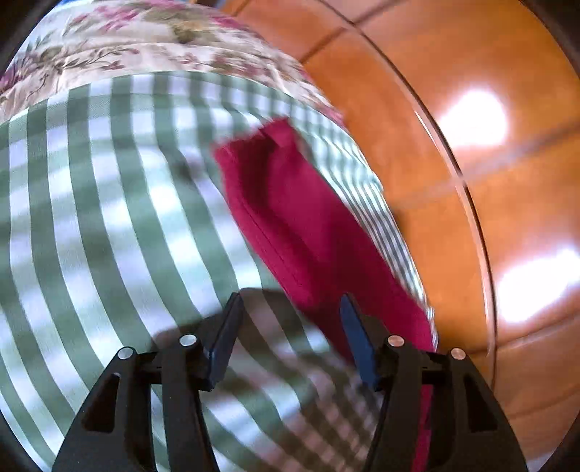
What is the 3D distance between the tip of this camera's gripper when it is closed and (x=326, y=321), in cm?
3.7

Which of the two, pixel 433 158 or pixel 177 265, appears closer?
pixel 177 265

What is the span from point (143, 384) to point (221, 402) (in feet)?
0.13

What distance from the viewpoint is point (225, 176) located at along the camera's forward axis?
0.13 m

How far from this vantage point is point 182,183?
0.11m

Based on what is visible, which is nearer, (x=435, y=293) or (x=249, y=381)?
(x=249, y=381)

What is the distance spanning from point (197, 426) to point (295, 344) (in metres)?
0.10

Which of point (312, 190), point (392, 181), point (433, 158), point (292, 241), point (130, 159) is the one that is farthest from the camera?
point (392, 181)

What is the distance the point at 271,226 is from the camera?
0.455 feet

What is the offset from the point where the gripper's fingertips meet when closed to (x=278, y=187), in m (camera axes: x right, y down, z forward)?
(-0.008, -0.076, 0.026)

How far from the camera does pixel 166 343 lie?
0.269 ft

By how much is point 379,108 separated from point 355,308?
15.90 inches

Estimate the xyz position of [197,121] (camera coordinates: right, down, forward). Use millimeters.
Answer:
(-61, -82, 123)

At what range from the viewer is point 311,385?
0.389 feet

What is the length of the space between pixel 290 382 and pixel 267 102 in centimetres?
23.1

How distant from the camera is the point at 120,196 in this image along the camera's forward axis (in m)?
0.08

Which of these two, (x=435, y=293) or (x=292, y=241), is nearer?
(x=292, y=241)

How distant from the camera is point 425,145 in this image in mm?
320

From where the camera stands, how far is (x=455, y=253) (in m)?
0.34

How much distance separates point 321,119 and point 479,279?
0.41 meters

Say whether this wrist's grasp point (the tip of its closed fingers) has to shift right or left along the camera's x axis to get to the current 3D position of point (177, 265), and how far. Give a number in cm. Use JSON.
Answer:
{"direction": "left", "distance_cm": 5.3}

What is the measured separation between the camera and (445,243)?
0.35m

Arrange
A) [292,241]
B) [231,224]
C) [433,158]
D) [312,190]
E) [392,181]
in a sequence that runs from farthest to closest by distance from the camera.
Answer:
[392,181] > [433,158] > [312,190] > [292,241] > [231,224]

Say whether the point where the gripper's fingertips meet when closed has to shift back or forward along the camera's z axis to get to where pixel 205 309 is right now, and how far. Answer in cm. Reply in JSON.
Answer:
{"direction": "back", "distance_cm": 3.0}

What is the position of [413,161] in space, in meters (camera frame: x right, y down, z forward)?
(0.227, -0.153, 0.345)

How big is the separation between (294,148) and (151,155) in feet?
0.41

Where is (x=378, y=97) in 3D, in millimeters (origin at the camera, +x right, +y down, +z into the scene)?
(171, -282, 336)
